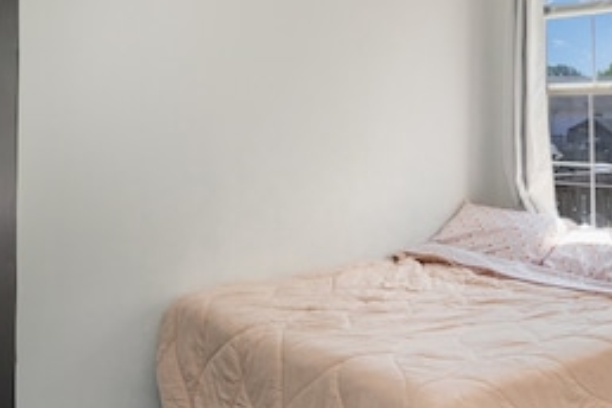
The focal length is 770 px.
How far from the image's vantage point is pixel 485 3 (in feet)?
13.8

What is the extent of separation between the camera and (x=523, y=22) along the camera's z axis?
154 inches

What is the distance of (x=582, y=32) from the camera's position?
3.87 m

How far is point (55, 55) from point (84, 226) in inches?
25.4

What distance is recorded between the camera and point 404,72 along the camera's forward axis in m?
3.88

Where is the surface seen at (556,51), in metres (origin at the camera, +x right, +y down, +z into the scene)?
(1.31, -0.81, 3.99)

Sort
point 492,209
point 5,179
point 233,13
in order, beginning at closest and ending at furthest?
point 5,179 → point 233,13 → point 492,209

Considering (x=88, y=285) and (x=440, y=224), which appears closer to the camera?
(x=88, y=285)

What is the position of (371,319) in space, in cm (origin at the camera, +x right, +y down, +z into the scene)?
(23, 39, 276)

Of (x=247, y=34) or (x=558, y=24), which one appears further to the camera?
(x=558, y=24)

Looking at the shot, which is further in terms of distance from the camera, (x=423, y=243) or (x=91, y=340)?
(x=423, y=243)

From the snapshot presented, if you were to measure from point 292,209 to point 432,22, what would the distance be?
1.30 meters

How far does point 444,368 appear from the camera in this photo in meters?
2.22

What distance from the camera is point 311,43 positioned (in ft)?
11.5

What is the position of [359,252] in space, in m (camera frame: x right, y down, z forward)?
(0.26, 0.22, 3.79)

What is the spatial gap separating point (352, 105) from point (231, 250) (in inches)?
36.8

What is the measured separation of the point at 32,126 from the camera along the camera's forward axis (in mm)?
2730

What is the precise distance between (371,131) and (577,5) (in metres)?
1.25

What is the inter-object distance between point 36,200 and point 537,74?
8.24 feet

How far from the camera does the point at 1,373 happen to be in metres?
2.70

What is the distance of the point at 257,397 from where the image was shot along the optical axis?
253 cm

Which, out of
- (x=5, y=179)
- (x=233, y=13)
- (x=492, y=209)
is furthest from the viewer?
(x=492, y=209)

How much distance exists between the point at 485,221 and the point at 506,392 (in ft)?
5.96
